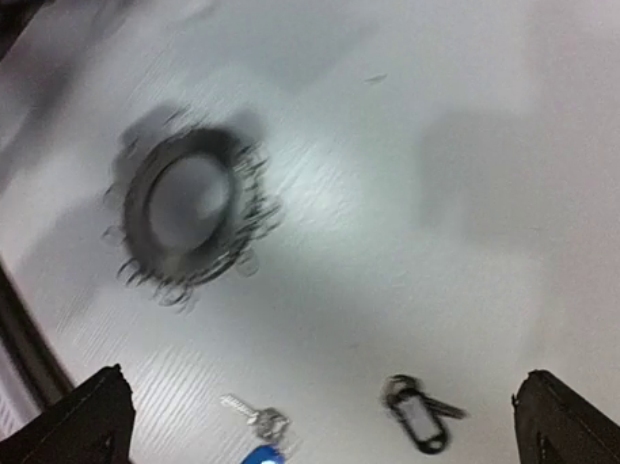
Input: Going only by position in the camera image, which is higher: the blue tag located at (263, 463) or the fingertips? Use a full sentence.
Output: The fingertips are higher in the camera image.
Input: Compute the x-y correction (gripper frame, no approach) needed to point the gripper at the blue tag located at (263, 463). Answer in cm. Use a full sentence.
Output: Aligning the claw with the blue tag located at (263, 463) in gripper coordinates takes 4.2 centimeters to the left and 21.2 centimeters down.
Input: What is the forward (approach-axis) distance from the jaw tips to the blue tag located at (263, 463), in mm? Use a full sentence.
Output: Counting only the direction the gripper points, the blue tag located at (263, 463) is ahead of the jaw tips by 95 millimeters.
